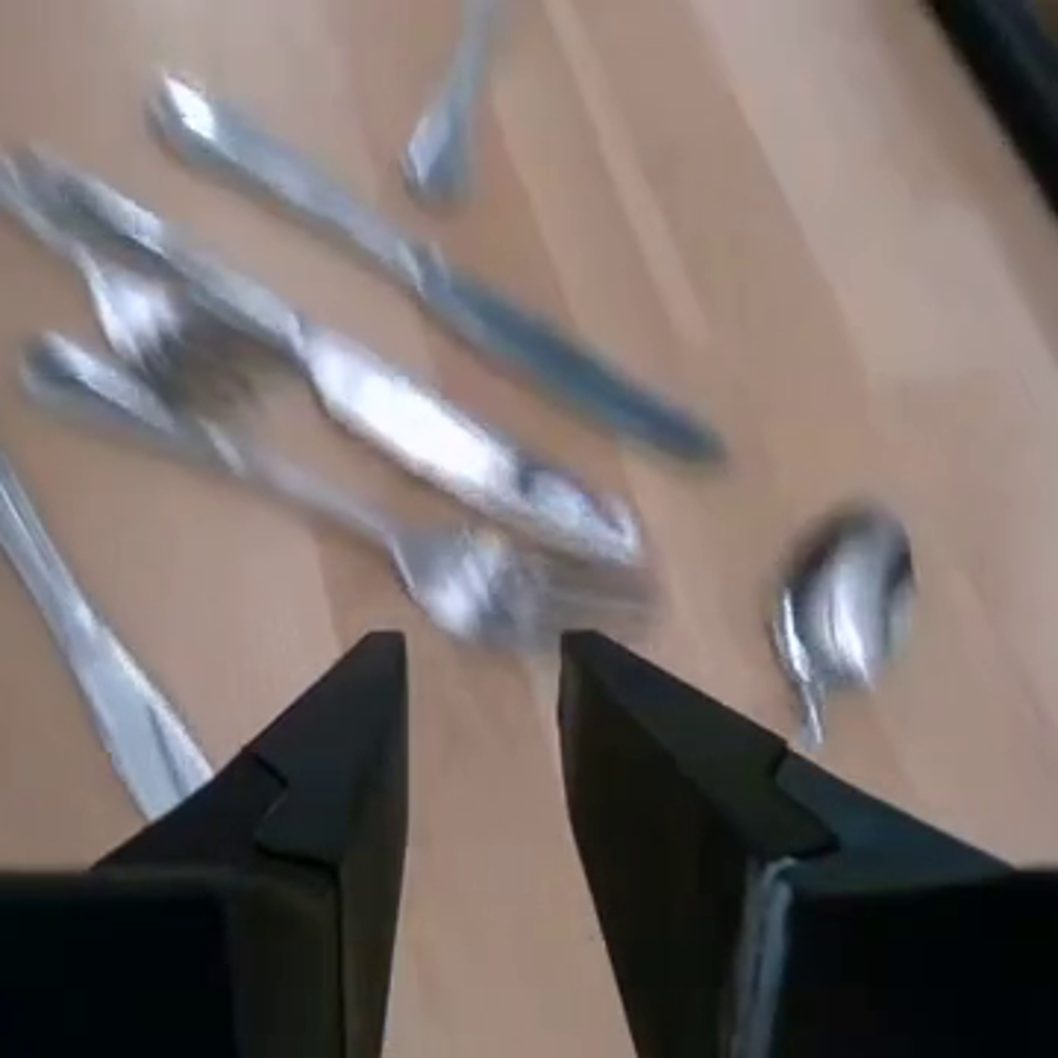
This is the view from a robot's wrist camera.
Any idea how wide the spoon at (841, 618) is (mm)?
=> 37 millimeters
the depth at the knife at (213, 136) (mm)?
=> 311 millimeters
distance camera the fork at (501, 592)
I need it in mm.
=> 263 millimeters
